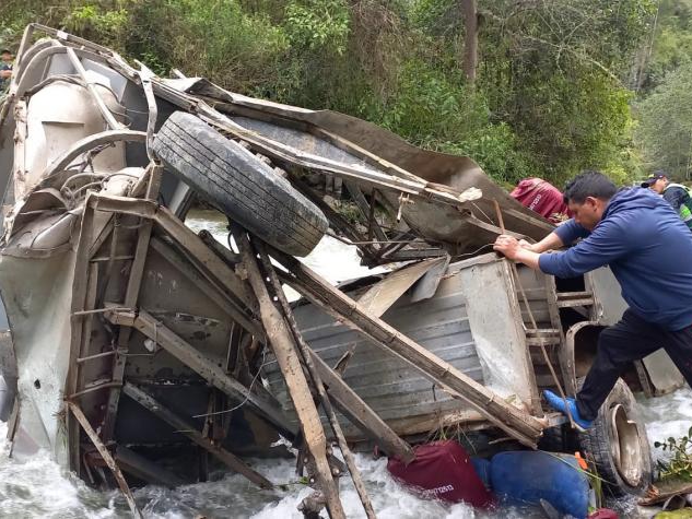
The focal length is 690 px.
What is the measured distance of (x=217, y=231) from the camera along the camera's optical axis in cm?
1052

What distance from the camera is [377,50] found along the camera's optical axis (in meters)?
14.6

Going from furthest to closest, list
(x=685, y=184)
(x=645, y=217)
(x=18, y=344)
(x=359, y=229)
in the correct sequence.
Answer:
(x=685, y=184)
(x=359, y=229)
(x=18, y=344)
(x=645, y=217)

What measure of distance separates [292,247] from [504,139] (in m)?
12.6

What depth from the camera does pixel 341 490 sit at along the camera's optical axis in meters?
4.45

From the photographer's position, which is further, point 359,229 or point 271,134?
point 359,229

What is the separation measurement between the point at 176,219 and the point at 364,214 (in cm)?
178

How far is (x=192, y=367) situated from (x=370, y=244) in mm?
1464

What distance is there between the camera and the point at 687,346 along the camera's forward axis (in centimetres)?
325

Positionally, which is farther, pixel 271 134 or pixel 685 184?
pixel 685 184

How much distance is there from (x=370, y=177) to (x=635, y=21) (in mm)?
13350

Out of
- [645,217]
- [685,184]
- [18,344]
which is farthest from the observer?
[685,184]

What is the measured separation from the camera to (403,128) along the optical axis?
15.0 metres

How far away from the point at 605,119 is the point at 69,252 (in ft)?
50.6

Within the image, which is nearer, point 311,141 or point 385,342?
point 385,342

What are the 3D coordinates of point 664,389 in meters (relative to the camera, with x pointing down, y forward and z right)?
(0.97, 5.08, 2.36)

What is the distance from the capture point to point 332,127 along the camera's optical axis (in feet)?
13.8

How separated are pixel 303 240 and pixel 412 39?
526 inches

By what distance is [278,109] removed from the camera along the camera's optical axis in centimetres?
420

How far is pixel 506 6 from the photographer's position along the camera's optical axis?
1528 cm

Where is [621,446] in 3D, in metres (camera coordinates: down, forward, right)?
(1.19, 4.35, 1.75)

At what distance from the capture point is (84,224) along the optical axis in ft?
11.1

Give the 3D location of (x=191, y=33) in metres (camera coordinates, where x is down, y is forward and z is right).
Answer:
(-4.55, 13.86, -3.10)
